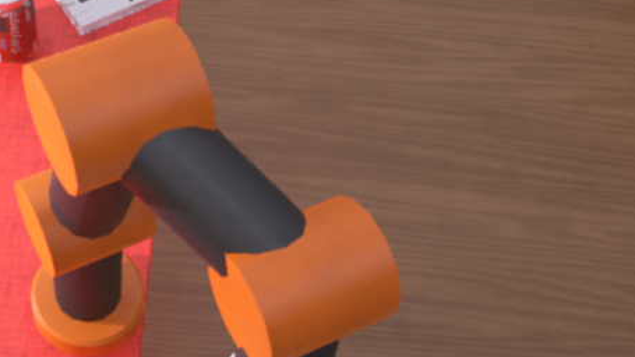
Q: Has the jar at pixel 6,11 got more than 0.4 m of space between it and the camera? (Y/N)
A: Y
Q: How far from the camera would you say the spot at pixel 152,294 is? Use meters.
A: 1.78
Q: What distance is the spot at pixel 297,52 from the camera at? Use meters.
A: 2.10
